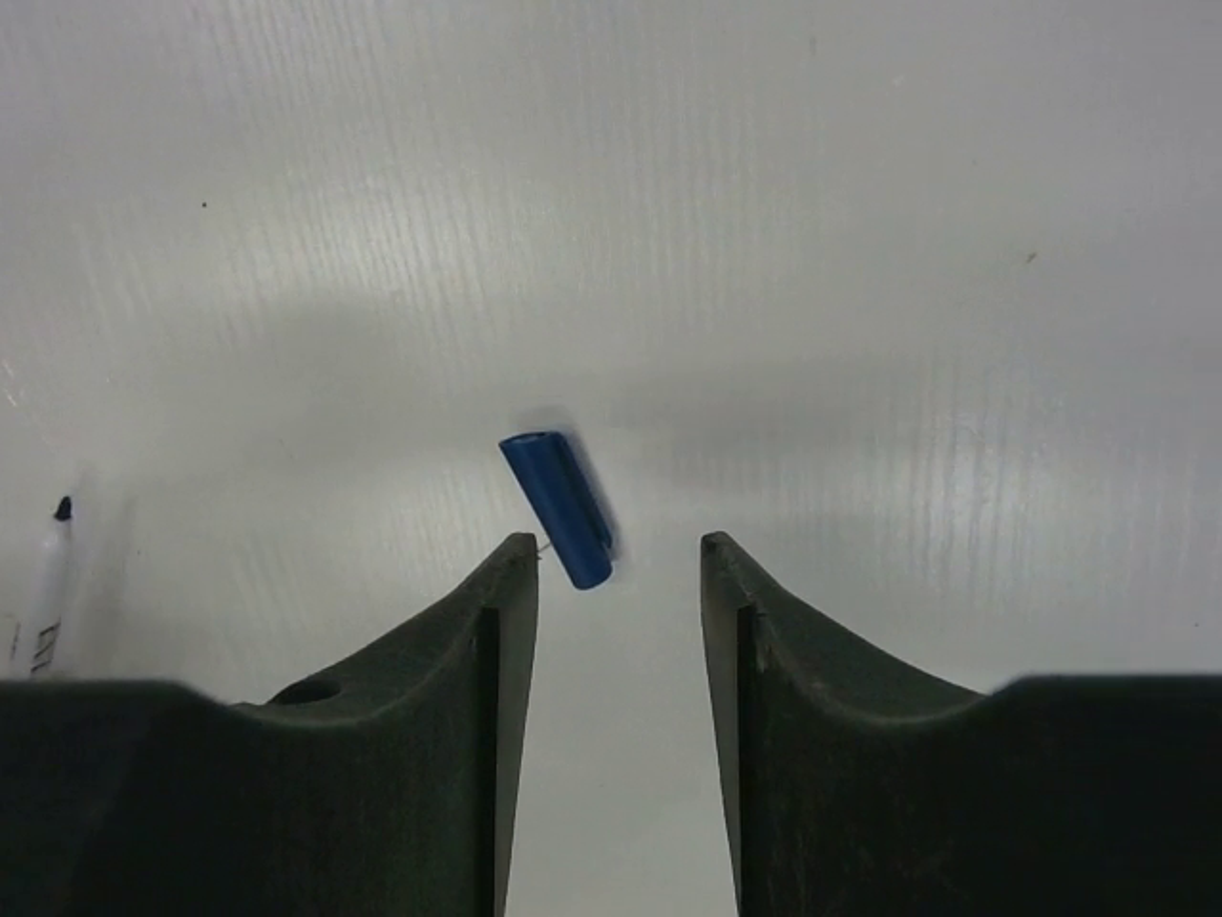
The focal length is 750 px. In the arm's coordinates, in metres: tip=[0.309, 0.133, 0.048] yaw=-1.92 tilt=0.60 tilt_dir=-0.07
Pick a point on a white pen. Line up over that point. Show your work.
White pen: at (31, 658)
Where the gripper would land: (645, 490)
Offset right in the image ≈ -0.199 m
Offset up in the image ≈ -0.069 m
Image right, in the arm's axes = (cos(yaw), sin(yaw)) = (cos(-1.92), sin(-1.92)) = (-0.342, -0.940)
Image up, in the arm's axes = (-sin(yaw), cos(yaw)) = (0.940, -0.342)
Move = offset right × image right + offset up × image up = -0.199 × (-0.342, -0.940) + (-0.069) × (0.940, -0.342) = (0.003, 0.211) m
New position = tip + move = (0.309, 0.133) + (0.003, 0.211) = (0.312, 0.344) m
Length of the move = √(0.003² + 0.211²) = 0.211 m
Lined up before moving (within 0.02 m)? 0.211 ≥ 0.02, so no
